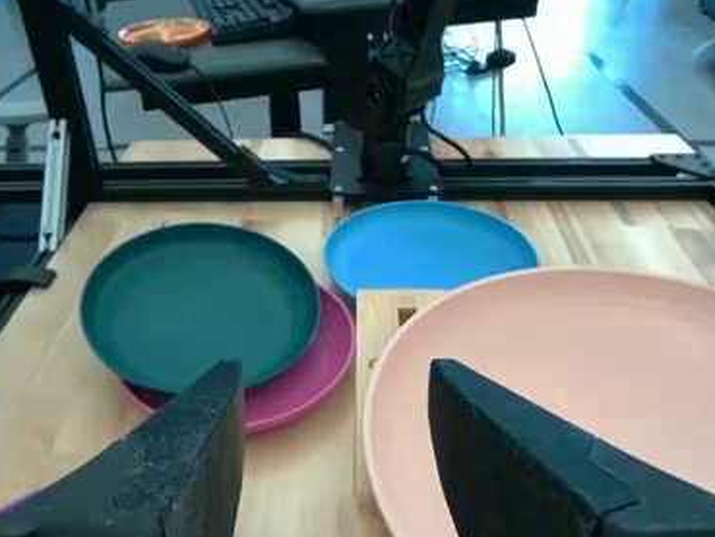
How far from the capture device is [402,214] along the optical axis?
26.49 inches

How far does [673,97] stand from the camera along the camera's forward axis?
3.292m

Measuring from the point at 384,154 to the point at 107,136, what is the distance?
0.370 metres

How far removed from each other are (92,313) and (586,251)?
18.90 inches

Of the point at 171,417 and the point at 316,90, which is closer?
the point at 171,417

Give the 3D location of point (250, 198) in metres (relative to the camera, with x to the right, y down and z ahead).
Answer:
(-0.128, -0.083, 0.742)

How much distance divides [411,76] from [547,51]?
3509mm

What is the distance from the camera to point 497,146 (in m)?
0.863

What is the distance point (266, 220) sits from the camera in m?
0.708

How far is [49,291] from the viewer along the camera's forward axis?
1.953ft

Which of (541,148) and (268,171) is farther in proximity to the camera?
(541,148)

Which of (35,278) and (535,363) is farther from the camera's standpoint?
(35,278)

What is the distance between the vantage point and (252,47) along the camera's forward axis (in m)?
1.053

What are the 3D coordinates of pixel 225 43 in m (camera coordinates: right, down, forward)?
(-0.230, -0.389, 1.077)

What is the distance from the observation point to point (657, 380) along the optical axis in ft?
0.907

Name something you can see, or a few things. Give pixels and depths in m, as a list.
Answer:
- salmon plate [638,408]: 0.272 m

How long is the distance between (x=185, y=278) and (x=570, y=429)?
0.497 meters

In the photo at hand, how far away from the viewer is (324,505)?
41.4 centimetres
